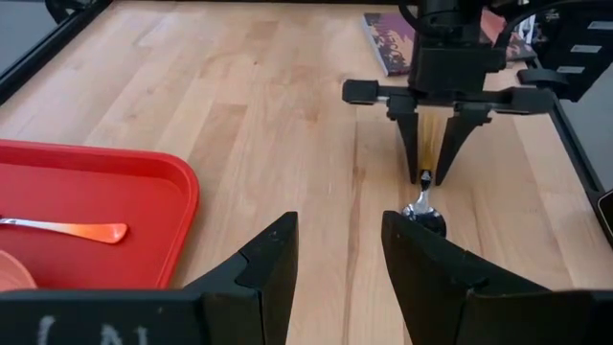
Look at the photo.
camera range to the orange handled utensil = 0.305 metres
